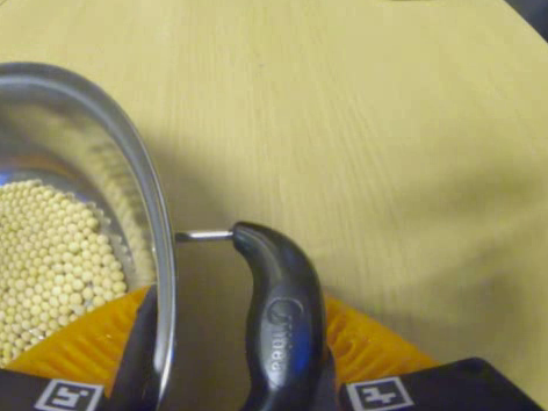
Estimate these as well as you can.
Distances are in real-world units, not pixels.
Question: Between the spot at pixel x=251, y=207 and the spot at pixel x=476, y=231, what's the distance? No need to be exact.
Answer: about 5 inches

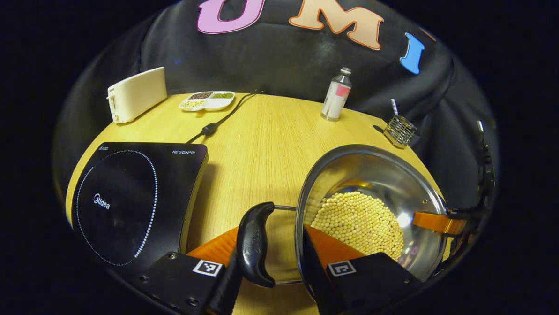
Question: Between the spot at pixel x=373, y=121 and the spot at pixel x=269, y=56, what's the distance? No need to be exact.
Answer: about 19 inches

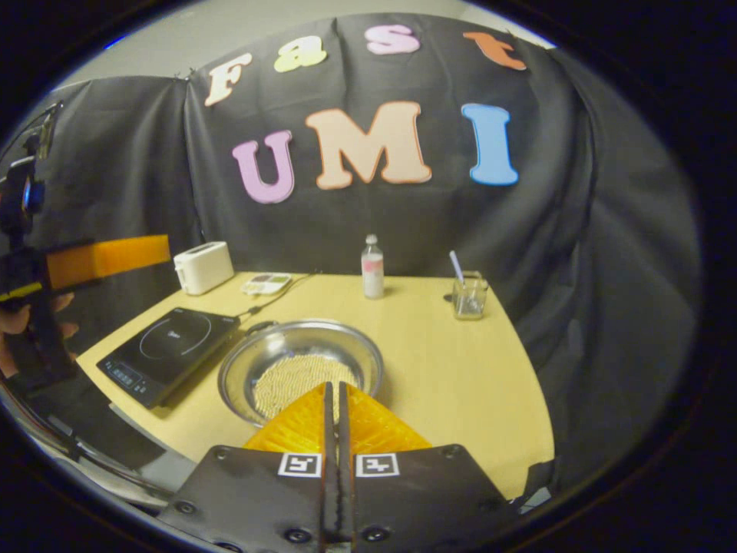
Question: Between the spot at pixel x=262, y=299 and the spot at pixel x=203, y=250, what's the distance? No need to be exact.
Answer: about 14 inches

